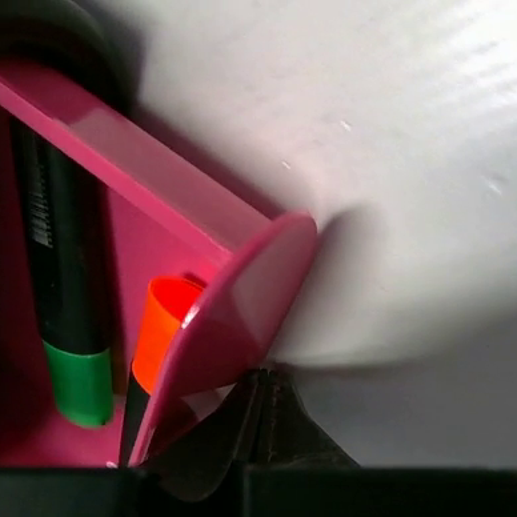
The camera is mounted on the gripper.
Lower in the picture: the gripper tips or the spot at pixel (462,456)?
the spot at pixel (462,456)
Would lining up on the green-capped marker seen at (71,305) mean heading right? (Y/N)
N
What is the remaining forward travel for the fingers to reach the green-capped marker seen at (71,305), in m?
0.021
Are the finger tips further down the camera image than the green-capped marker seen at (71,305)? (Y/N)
Y
